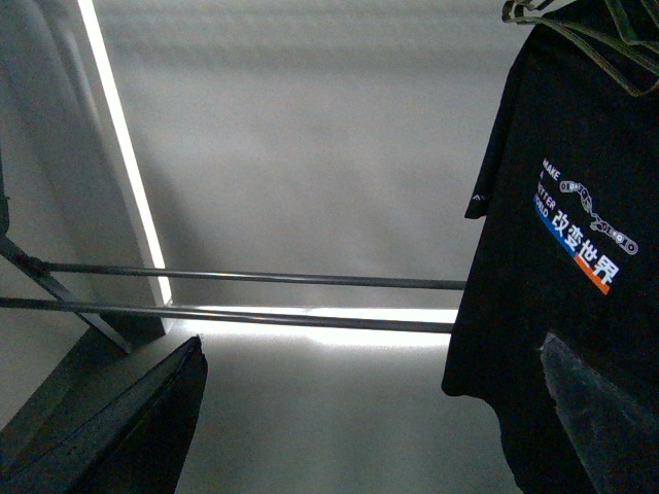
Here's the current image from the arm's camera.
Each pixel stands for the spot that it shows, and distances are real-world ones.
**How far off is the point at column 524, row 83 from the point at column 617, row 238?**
29.8 cm

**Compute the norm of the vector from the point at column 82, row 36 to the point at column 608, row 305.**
159.4 cm

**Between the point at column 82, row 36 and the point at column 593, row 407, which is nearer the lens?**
the point at column 593, row 407

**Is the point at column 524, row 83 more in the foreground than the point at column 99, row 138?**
yep

